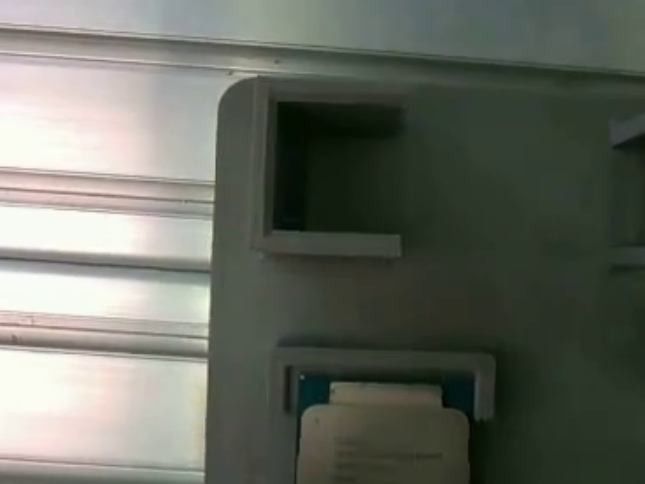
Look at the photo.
Q: the depth at the cpu near column 379, row 474?
A: 6.8 in
Q: Please estimate how far the cpu near column 379, row 474 lies from the spot at pixel column 151, row 39.
A: 5.2 in
Q: Can you see whether the spot at pixel column 288, row 99 or the spot at pixel column 635, row 227 is farther from the camera?
A: The spot at pixel column 635, row 227
Q: From this vantage point, how far off is the spot at pixel column 377, row 37?
A: 7.6 in
Q: The spot at pixel column 121, row 71 closer than 5 in to the lens? Write 1 for yes and 0 for no.
A: 0
Q: Is the spot at pixel column 151, row 39 more than 10 in from where the picture was taken? Write 1 for yes and 0 for no.
A: 0
Q: I'd like the distance from the camera to the spot at pixel column 558, row 121.
A: 7.3 in
Q: I want to know how far the spot at pixel column 137, row 430 is from the camera.
A: 7.6 in
